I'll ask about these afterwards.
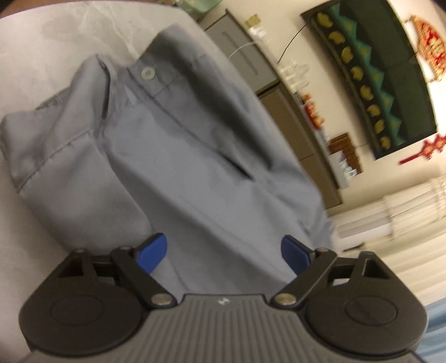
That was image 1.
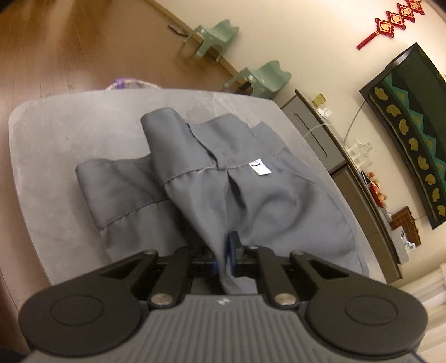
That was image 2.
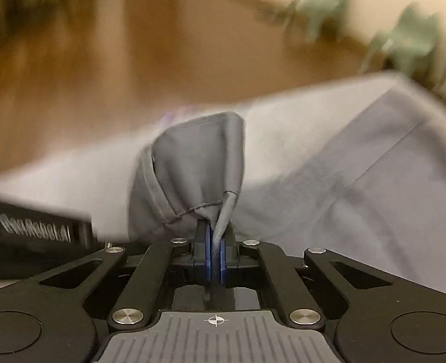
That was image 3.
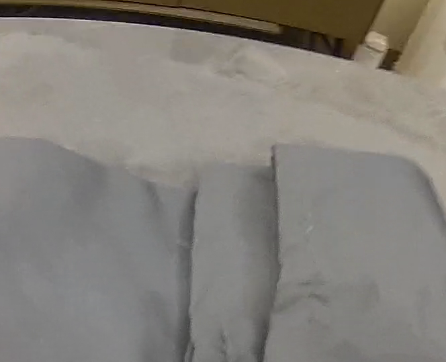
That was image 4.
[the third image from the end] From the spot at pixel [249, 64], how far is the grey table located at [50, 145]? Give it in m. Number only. 2.20
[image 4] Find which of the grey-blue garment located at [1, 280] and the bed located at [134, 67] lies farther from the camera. bed
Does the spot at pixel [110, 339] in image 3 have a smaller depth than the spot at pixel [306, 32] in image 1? yes
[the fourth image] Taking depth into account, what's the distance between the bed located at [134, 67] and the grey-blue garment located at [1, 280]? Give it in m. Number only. 0.23
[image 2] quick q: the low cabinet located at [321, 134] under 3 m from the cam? yes
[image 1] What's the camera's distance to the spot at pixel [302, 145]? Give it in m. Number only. 1.50
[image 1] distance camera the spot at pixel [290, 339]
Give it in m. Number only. 0.05
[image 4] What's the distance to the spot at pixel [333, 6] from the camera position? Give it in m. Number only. 1.39
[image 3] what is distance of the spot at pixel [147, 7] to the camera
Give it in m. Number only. 2.62
